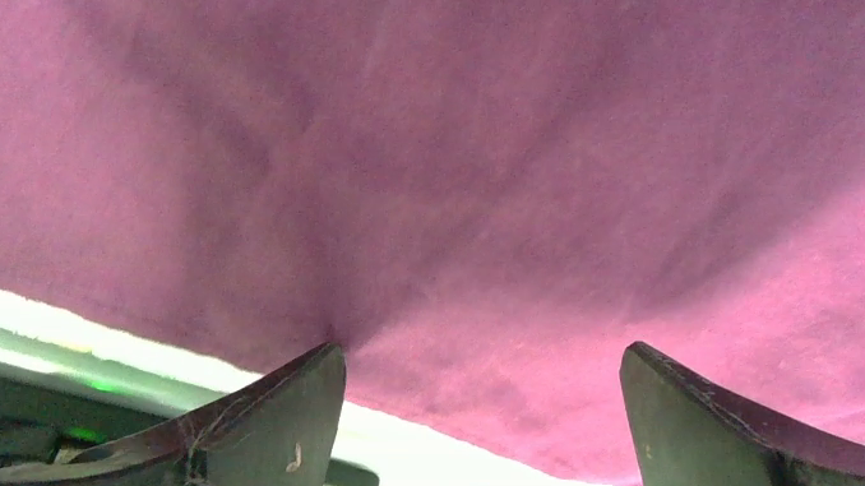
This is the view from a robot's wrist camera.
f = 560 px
**Question:** In the direction the gripper is pointing, how far off is the cloth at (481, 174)? (Unit: cm)
**Answer:** About 1.3 cm.

**Question:** hand lined up w/ the cloth to within 2 cm? Reply YES or NO.
**Answer:** NO.

